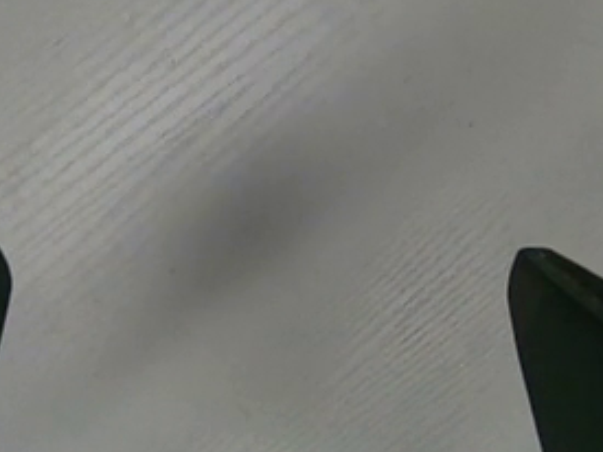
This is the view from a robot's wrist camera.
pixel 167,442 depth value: 297 mm
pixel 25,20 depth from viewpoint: 278 mm
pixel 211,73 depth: 283 mm
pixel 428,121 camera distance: 288 mm
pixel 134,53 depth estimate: 281 mm
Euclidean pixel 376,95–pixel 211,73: 55 mm
